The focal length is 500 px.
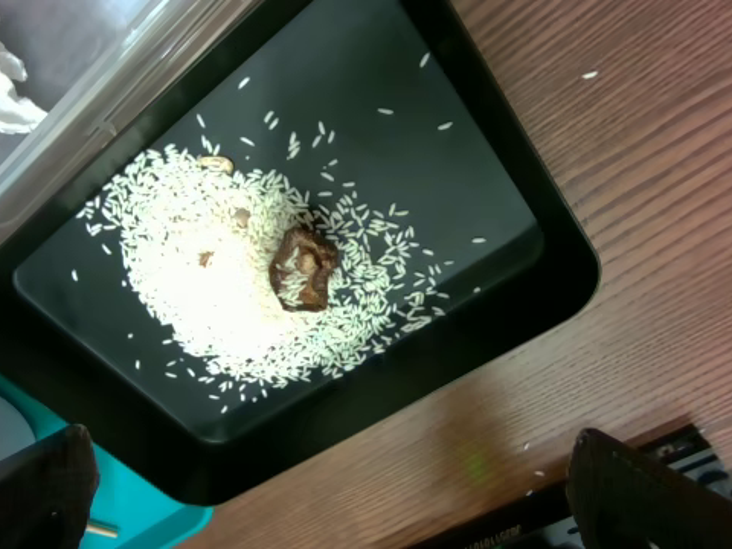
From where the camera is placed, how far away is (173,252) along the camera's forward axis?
252 mm

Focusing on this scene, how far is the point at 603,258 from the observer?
0.27 metres

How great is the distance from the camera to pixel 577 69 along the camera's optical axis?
0.22 m

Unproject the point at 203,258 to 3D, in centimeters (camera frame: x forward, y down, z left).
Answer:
(25.1, -0.8, 8.4)

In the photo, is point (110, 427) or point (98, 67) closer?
point (98, 67)

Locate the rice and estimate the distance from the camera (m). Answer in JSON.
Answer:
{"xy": [227, 305], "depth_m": 0.266}

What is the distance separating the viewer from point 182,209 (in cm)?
24.1

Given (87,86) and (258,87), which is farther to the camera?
(258,87)

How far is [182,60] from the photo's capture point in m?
0.20

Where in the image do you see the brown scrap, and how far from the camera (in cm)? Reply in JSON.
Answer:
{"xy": [302, 267], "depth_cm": 23.7}

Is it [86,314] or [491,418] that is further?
[491,418]

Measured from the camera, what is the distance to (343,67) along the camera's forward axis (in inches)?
8.46

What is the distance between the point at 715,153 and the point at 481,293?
0.415 feet

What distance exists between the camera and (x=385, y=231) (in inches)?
9.97

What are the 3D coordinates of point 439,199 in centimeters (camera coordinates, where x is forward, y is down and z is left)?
(24.7, -3.7, -3.6)

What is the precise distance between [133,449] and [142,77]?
205 millimetres

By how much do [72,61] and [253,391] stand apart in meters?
0.20

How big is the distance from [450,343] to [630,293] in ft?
0.34

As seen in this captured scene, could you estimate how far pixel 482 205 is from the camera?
25.0cm
